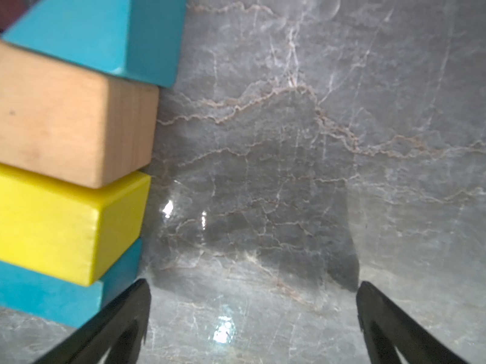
Prompt: Operator question: is the teal triangle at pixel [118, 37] to the gripper's left in this view? (yes/no)
Response: Yes.

Prompt: Based on the wrist camera image, which vertical direction must the end effector shift to point directly at the yellow cube?
Response: up

Prompt: how much left or right till im lined up with the yellow cube
Report lengths in cm. Count left as positive.
Response: 5.7

Prompt: For pointing straight at the teal triangle, is the needed shift up or down in the camera frame?
Response: up

